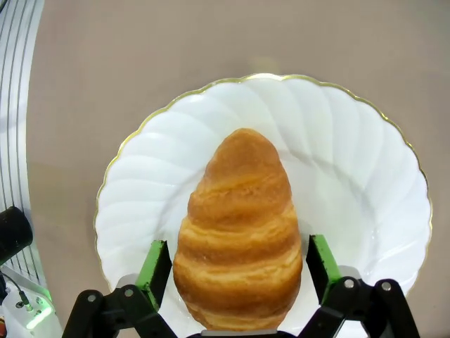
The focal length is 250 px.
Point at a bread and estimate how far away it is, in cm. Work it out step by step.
Position in the image: (239, 219)
Edge pixels: (179, 229), (299, 229)
Apparent span = 299 − 179 = 120 px
Actual span ≈ 5.6 cm
Distance = focal length × actual span / apparent span = 250 × 5.6 / 120 = 11.7 cm
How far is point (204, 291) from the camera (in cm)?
10.3
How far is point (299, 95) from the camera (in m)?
0.116
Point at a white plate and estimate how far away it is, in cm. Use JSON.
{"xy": [351, 162], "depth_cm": 12.6}
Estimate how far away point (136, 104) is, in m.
0.139
